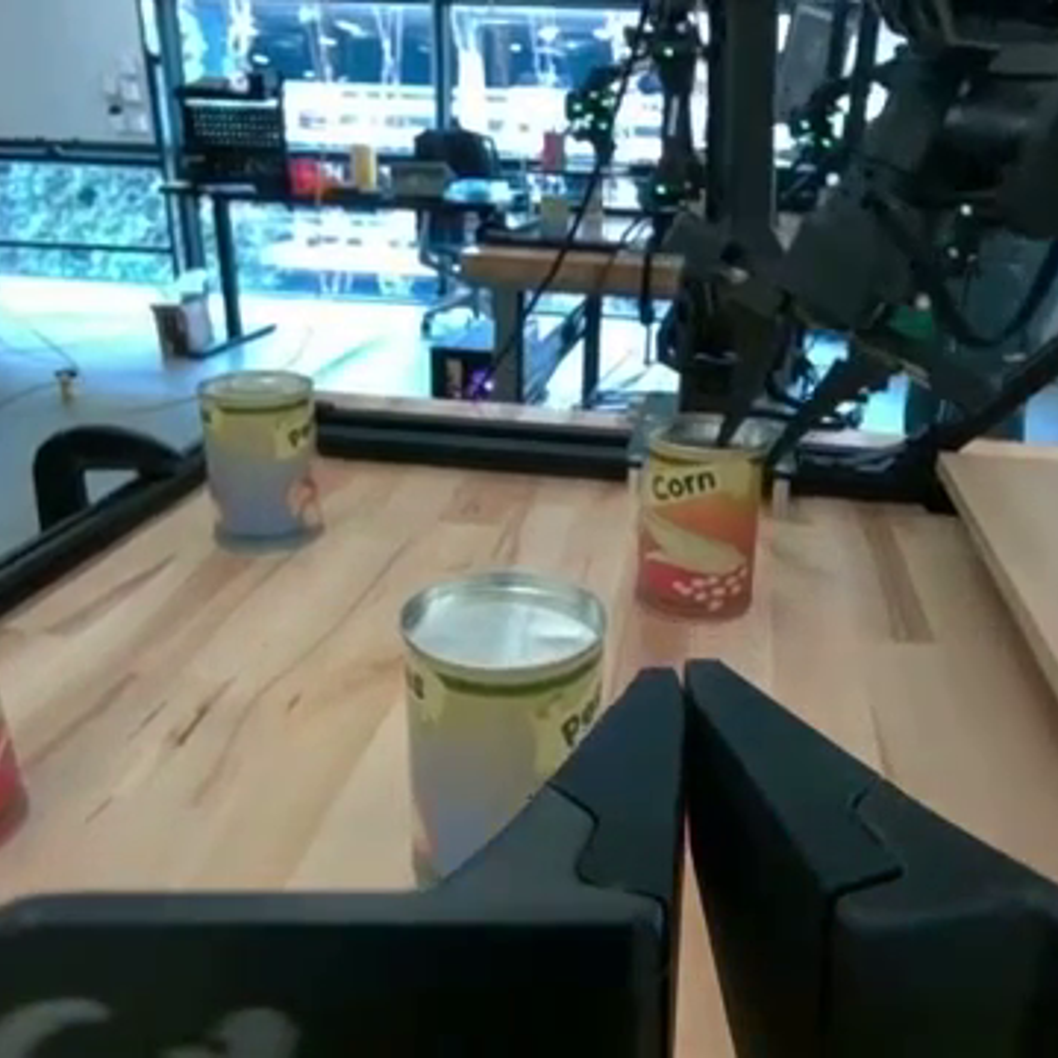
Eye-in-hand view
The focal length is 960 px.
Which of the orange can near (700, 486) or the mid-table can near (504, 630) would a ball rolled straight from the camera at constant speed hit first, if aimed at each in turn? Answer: The mid-table can
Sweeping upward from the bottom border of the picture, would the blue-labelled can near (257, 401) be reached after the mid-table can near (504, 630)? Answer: Yes
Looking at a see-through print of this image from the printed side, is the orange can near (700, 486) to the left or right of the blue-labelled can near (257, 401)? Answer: Right
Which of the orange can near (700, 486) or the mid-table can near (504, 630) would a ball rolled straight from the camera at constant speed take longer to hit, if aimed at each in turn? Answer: The orange can
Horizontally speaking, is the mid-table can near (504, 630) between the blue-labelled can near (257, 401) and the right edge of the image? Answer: Yes
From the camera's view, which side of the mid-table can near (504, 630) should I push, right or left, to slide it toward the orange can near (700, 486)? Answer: Left
